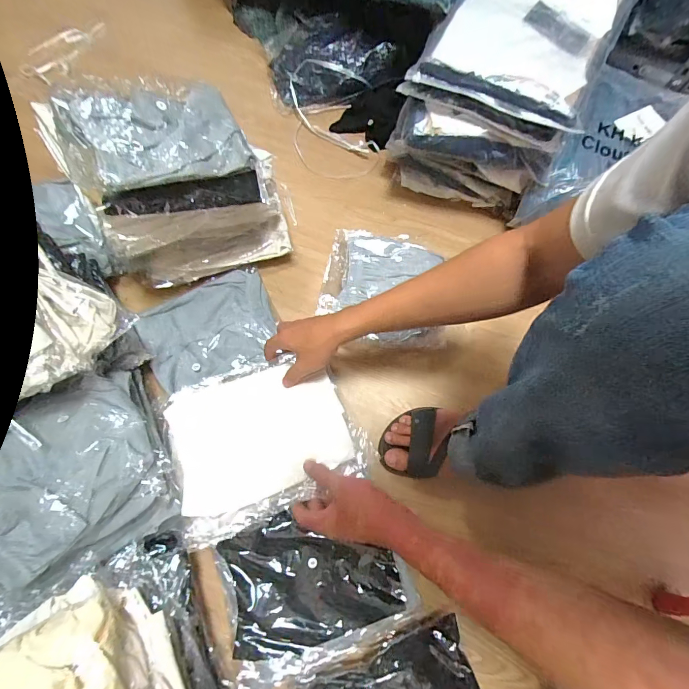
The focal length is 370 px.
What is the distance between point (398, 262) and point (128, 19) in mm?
901

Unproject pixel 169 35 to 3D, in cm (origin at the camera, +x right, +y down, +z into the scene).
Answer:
(-40.4, -71.5, 85.7)

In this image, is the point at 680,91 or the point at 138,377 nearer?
the point at 138,377

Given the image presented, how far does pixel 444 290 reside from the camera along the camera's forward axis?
41.9 cm

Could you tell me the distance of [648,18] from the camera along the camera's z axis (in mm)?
616

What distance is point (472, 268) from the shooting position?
40.1 cm

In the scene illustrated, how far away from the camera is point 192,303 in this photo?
636 millimetres

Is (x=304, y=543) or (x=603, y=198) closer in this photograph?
(x=603, y=198)

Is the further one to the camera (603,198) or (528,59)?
(528,59)

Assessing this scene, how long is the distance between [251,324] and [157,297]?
0.20 meters

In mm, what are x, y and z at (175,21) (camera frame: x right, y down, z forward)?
(-401, -763, 877)

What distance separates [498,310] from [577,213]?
13.6 cm

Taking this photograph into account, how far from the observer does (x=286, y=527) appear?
537 mm

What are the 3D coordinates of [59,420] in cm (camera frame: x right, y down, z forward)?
(-35.3, 9.5, 45.9)

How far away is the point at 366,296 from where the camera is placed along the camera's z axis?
2.056 ft

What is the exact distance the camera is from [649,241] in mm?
181

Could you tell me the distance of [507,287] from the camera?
39.2cm

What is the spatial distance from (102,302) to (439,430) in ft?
1.62

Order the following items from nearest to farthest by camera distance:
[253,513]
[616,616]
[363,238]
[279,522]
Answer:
[616,616], [253,513], [279,522], [363,238]

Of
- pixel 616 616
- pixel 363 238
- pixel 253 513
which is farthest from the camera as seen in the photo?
pixel 363 238

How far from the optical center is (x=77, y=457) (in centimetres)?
43.7

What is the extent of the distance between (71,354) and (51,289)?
83 millimetres

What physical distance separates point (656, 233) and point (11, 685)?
0.58 meters
